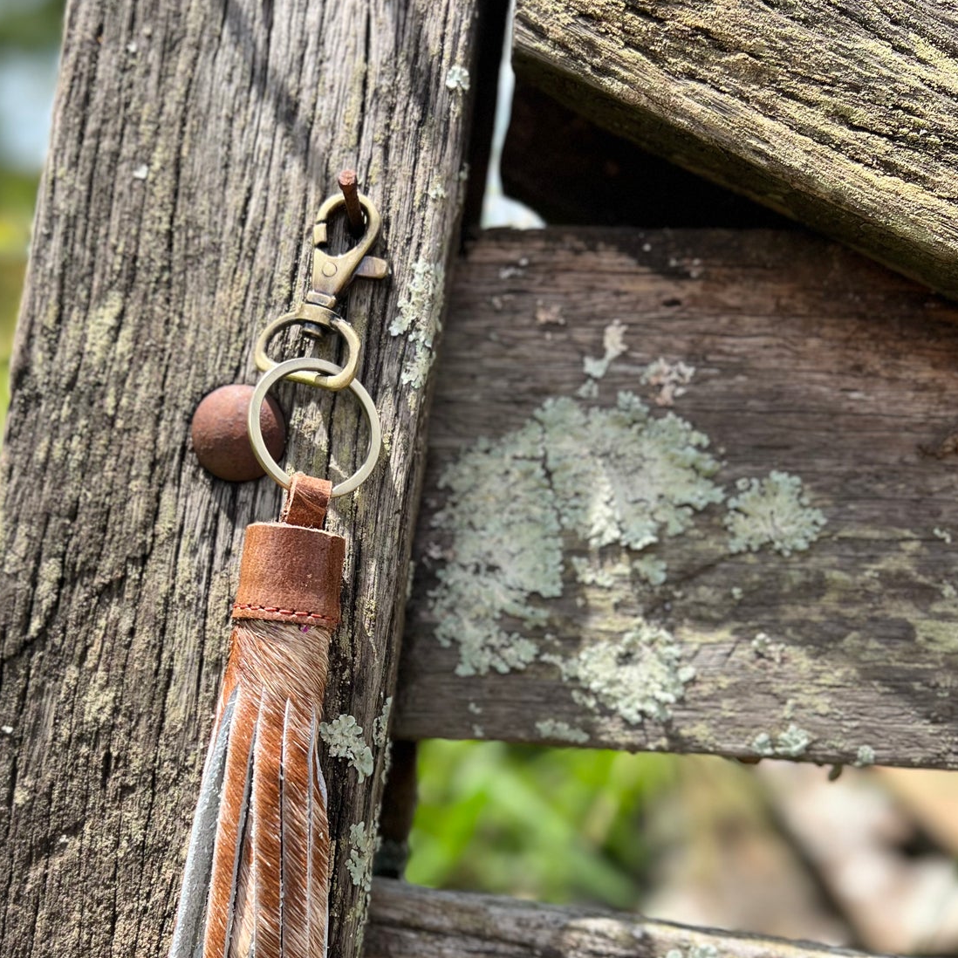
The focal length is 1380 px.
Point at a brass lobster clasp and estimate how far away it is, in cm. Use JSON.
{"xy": [329, 296], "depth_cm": 29.1}
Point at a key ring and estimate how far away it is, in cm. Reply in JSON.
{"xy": [332, 373], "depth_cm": 28.8}
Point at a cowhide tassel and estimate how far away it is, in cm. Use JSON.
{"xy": [253, 871], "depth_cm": 27.2}
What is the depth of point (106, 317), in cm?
30.0
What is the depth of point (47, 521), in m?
0.30
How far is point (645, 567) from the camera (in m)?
0.31
